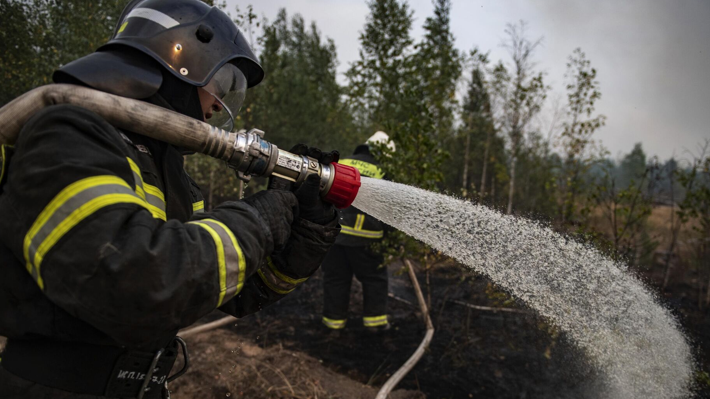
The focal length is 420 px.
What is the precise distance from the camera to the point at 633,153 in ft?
146

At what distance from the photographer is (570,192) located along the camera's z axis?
22.9 feet

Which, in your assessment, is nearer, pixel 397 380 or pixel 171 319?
pixel 171 319

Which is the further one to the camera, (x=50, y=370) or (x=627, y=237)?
(x=627, y=237)

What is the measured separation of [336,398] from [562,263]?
7.20 ft

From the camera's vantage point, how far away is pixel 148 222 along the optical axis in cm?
113

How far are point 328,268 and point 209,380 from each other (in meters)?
2.02

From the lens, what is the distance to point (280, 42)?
10.1 metres

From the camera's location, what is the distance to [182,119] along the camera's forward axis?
4.92 feet

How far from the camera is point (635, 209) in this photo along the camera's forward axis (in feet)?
22.0

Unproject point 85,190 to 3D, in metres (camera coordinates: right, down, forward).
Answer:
(-0.67, -0.02, 1.05)

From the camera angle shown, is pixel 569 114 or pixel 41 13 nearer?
pixel 41 13

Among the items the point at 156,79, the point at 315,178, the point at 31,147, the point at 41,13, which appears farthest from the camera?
the point at 41,13

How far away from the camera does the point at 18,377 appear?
1.30m

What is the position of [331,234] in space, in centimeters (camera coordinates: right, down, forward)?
(-10, 16, 187)

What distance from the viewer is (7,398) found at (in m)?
1.28

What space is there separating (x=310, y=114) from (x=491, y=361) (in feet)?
29.6

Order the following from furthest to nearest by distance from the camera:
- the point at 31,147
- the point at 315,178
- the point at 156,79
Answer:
the point at 315,178 → the point at 156,79 → the point at 31,147

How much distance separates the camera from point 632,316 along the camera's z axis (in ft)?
11.8

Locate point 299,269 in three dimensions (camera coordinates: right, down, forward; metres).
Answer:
(-0.24, 0.31, 1.85)

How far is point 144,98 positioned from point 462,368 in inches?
162

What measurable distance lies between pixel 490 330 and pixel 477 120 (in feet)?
35.5

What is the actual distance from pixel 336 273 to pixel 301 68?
13.2m
